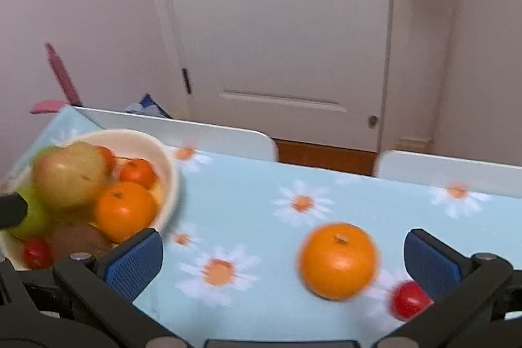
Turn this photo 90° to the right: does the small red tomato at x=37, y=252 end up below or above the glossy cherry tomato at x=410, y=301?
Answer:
Above.
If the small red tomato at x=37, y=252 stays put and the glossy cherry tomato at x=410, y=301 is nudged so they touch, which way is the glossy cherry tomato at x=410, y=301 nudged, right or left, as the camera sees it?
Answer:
Left.
